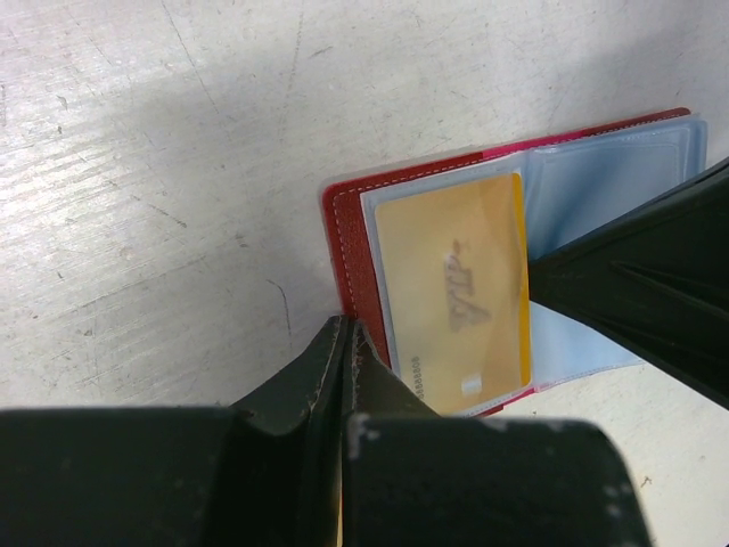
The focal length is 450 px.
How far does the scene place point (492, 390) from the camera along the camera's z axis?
0.174 meters

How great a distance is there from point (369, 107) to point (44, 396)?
12.6cm

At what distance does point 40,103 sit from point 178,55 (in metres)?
0.035

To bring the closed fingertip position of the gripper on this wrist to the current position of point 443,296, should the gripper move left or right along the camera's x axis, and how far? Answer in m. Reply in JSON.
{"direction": "right", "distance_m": 0.033}

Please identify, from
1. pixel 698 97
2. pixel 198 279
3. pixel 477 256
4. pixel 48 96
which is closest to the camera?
pixel 48 96

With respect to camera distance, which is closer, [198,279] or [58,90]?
[58,90]

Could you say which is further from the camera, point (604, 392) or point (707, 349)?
point (604, 392)

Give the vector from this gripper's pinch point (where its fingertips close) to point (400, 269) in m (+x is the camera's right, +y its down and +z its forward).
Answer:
(0.018, -0.020, 0.000)

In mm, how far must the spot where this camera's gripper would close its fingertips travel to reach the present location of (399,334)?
19

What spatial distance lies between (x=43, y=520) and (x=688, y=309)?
5.82 inches

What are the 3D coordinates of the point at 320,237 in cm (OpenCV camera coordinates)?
(-1.3, -1.3, 14.2)

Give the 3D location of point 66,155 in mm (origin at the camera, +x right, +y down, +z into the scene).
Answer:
(-75, -31, 112)

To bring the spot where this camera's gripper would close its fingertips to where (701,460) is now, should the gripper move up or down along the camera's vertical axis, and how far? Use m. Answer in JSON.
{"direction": "down", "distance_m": 0.090}

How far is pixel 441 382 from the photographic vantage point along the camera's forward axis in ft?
0.541

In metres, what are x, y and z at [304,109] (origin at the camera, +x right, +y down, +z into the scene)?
(-0.017, -0.049, 0.131)

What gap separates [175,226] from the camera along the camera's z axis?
0.126 m

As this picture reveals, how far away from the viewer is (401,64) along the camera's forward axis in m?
0.138

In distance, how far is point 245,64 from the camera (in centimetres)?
12.2

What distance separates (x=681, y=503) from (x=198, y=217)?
1.027ft

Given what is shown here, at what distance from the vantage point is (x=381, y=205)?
143 mm

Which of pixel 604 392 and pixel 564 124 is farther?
pixel 604 392

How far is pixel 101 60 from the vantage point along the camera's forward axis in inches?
4.34

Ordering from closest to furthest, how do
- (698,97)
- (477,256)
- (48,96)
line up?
(48,96) < (477,256) < (698,97)

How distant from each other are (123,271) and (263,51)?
7.2cm

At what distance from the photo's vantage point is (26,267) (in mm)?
115

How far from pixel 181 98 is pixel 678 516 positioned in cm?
33.9

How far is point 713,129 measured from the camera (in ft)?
0.640
